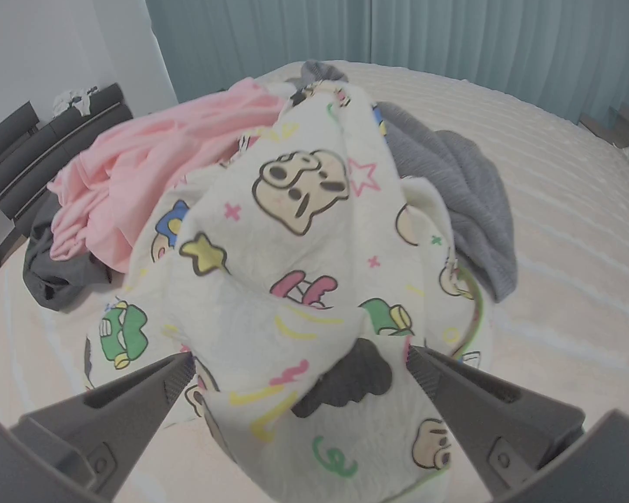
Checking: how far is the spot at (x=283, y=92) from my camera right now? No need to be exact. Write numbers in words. nine inches
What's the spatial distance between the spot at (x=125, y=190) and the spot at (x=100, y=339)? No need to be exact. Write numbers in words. five inches
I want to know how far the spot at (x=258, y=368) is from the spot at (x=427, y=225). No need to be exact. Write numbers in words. five inches
